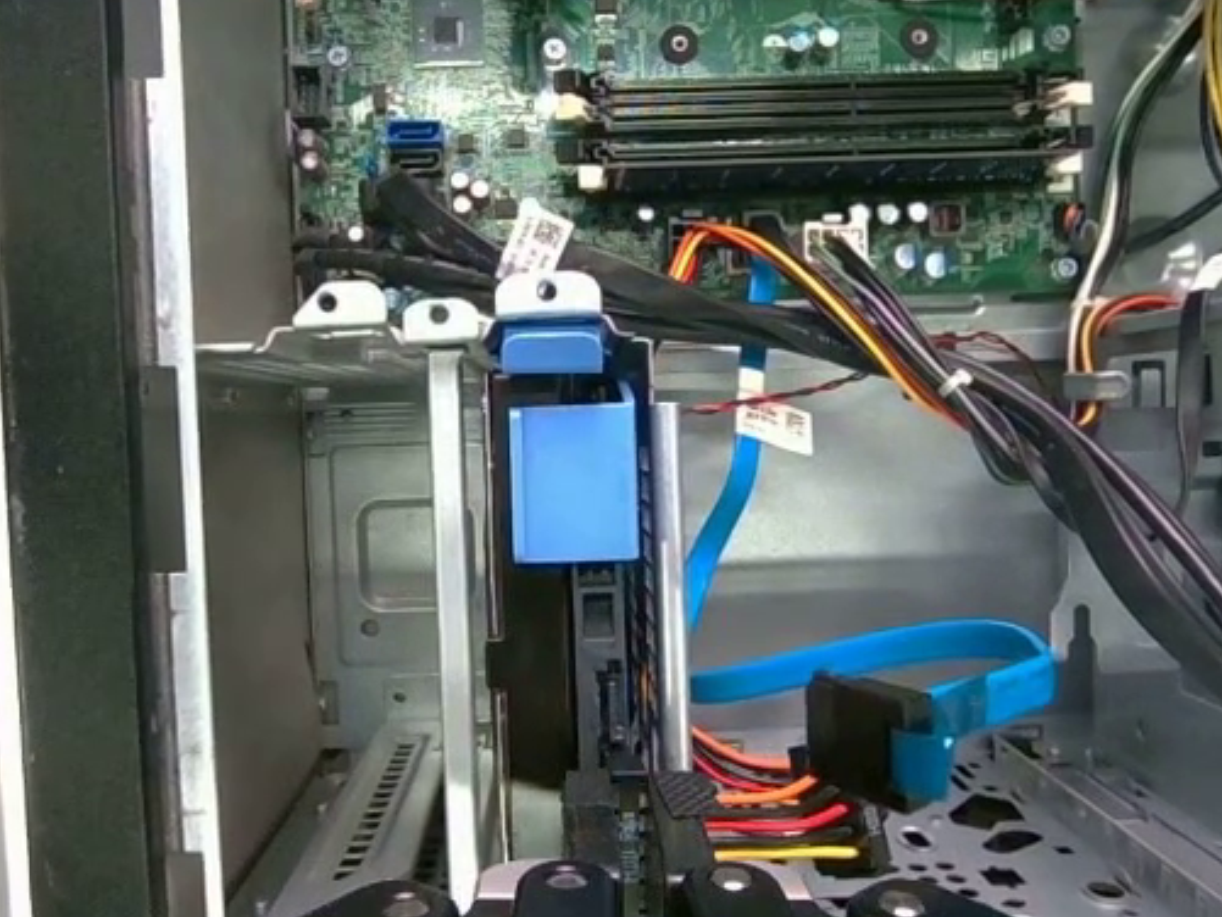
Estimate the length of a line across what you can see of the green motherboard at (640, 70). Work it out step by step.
Actual size ≈ 24.3 cm
Edges: (291, 70), (1076, 70)
Size in pixels = 1076 - 291 = 785 px
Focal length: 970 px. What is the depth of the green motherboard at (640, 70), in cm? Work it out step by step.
Depth = focal length · actual size / size in pixels = 970 · 24.3 / 785 = 30.0 cm
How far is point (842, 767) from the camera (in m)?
0.123
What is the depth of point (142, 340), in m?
0.148
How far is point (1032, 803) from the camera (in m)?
0.279
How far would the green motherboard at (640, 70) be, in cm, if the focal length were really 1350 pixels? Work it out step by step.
Depth = focal length · actual size / size in pixels = 1350 · 24.3 / 785 = 41.8 cm
